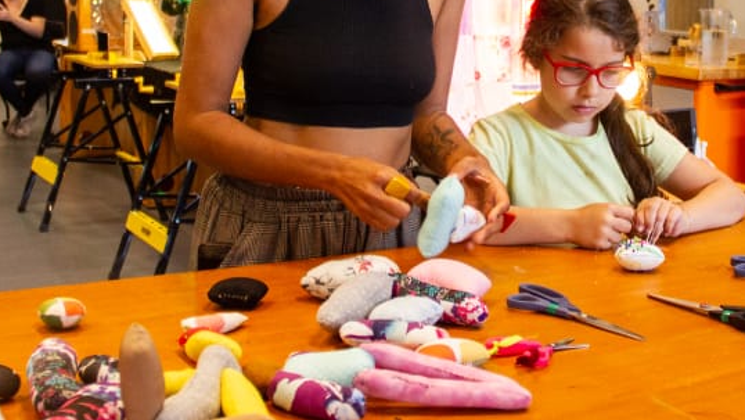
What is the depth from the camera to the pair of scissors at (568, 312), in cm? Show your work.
Opposite edges: (506, 302), (642, 338)
True span across the line of sight: about 18.0 cm
Span in the image = sqrt((642 - 506)^2 + (338 - 302)^2) = 141 px
Focal length: about 1170 px
Depth = focal length * true span / span in the image = 1170 * 18.0 / 141 = 149.4 cm
